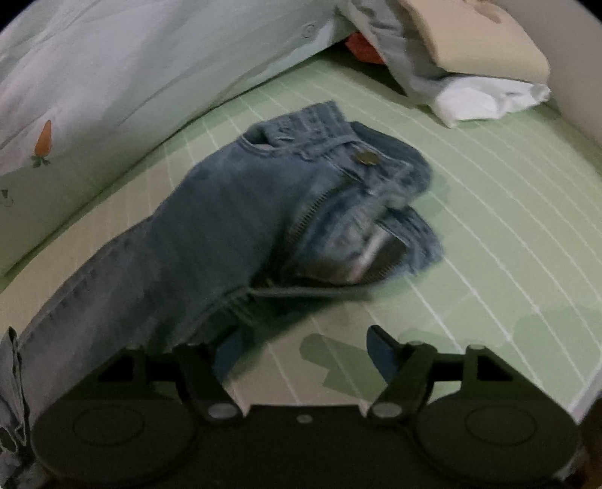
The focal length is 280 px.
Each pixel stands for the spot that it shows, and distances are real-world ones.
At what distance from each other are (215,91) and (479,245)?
0.421 m

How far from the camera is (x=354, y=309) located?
19.6cm

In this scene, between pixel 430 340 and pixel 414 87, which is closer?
pixel 430 340

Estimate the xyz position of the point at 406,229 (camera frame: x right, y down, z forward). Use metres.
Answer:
(0.070, -0.020, 0.186)

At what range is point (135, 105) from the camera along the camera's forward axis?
0.995ft

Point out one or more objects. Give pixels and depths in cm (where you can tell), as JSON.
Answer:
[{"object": "bed", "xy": [489, 226], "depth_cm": 20.6}, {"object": "dull metal button", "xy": [366, 157], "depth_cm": 20.9}, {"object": "waistband", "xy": [339, 151], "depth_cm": 21.8}, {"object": "soft cotton quilt", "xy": [132, 68], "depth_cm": 25.3}, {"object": "jeans", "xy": [211, 226]}]

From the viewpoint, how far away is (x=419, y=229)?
18.8cm

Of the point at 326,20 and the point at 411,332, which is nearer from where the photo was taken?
the point at 411,332

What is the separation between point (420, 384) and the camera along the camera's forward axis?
0.064 meters

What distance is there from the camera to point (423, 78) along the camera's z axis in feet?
0.858

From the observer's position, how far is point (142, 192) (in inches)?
13.08

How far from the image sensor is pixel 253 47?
0.338 m

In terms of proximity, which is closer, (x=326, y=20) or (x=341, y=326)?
(x=341, y=326)

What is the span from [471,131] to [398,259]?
0.228 meters

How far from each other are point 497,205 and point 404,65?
7.93 inches

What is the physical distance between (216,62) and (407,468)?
18.18 inches

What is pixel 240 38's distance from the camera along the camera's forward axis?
31.0 centimetres

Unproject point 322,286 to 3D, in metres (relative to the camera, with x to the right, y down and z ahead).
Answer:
(0.010, 0.019, 0.185)
